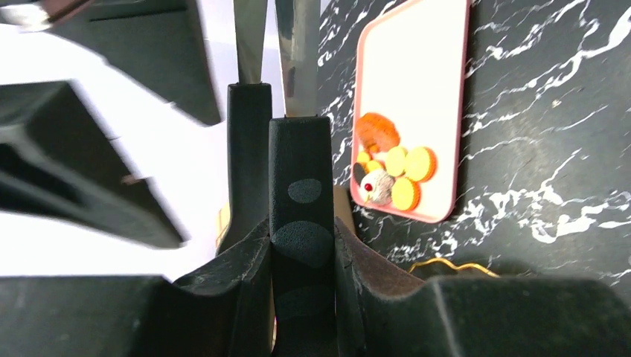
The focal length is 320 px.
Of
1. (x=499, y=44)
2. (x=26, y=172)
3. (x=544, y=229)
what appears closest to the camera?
(x=26, y=172)

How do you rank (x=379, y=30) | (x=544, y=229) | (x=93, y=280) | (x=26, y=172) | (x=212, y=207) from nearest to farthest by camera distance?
(x=93, y=280) < (x=26, y=172) < (x=544, y=229) < (x=379, y=30) < (x=212, y=207)

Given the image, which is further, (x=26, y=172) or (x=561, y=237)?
(x=561, y=237)

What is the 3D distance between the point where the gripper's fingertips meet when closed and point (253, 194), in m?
0.028

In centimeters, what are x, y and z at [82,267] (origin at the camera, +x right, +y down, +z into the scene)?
(-42.8, 16.2, 60.1)

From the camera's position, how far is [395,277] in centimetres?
7.7

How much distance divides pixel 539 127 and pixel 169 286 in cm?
37.0

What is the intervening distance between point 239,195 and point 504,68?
33.3cm

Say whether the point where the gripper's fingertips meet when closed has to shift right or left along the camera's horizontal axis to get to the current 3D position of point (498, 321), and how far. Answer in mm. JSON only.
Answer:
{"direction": "right", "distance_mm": 21}

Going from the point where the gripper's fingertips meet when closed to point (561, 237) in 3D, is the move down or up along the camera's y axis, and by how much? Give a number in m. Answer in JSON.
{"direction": "down", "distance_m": 0.034}

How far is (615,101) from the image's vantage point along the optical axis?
0.260m

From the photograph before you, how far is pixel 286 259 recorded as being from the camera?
0.352 ft

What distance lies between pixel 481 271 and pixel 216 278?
0.364 meters

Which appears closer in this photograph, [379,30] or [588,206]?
[588,206]

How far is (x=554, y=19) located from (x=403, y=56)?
7.96 inches

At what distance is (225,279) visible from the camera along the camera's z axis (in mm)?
76

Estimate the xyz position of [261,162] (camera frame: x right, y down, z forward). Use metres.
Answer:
(-0.023, -0.009, 0.157)

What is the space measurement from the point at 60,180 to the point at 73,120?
0.020m

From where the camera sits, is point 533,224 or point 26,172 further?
point 533,224

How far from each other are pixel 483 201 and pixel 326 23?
0.519 meters

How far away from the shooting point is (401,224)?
482 mm

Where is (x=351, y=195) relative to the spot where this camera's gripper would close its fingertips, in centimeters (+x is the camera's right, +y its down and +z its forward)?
(7.7, 0.7, 42.6)

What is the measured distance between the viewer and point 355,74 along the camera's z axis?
59.6 centimetres

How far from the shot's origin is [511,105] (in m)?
0.335

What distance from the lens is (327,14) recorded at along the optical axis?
69.0 centimetres

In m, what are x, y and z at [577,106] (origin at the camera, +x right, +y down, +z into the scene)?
(0.238, -0.067, 0.283)

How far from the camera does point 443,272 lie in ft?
1.323
